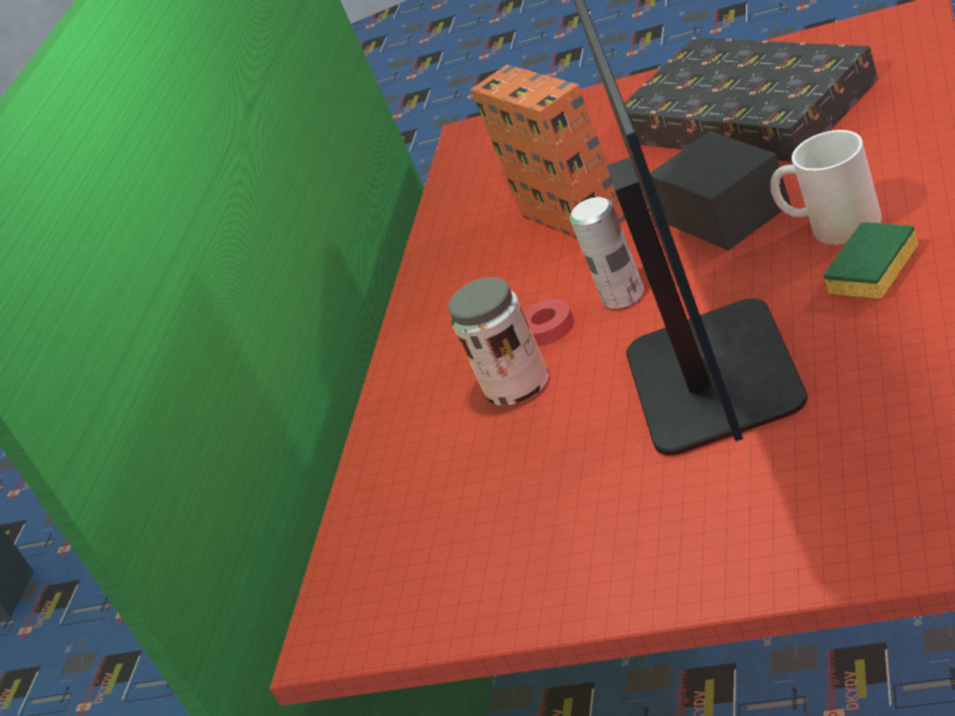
[request] Give the depth of the spot at (x=693, y=59) relative to the camera.
[reply] Approx. 224 cm.
[request] Which is further off, the jar at (x=497, y=341) or the box at (x=750, y=92)?
[reply] The box.
[request] Measure how far the mug at (x=832, y=185) and the box at (x=750, y=92) are from each other.
[reply] Approx. 34 cm.
[request] I'm trying to figure out how much farther back the spot at (x=782, y=65) is than the mug at (x=832, y=185). Any idea?
[reply] Approx. 33 cm.
